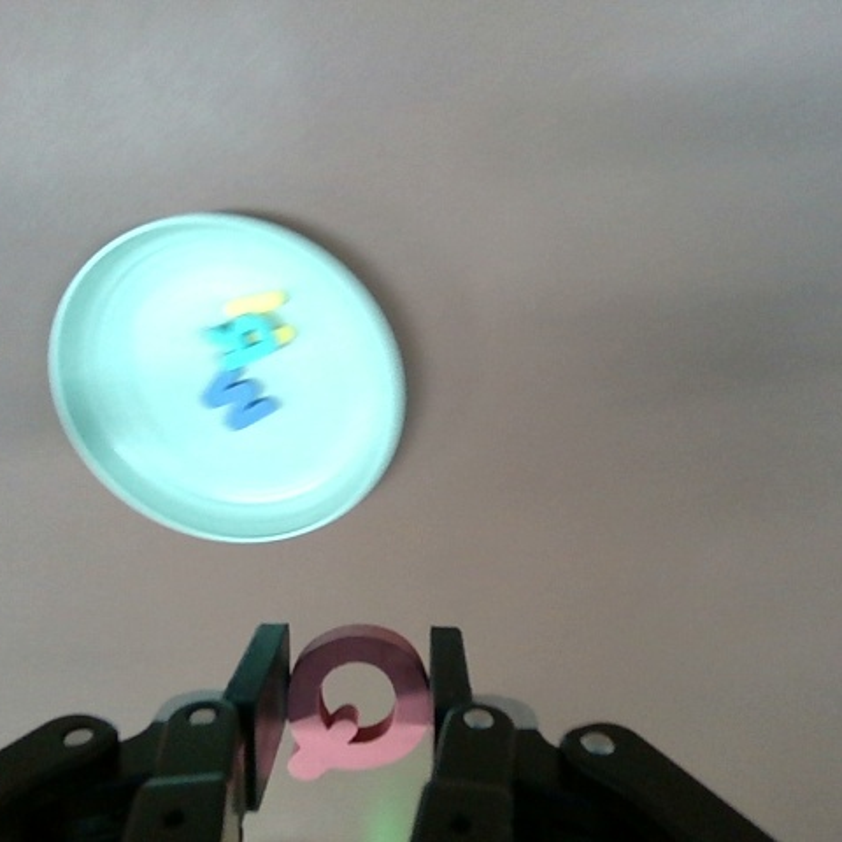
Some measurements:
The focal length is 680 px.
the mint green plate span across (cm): 20
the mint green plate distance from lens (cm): 43
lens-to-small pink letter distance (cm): 15
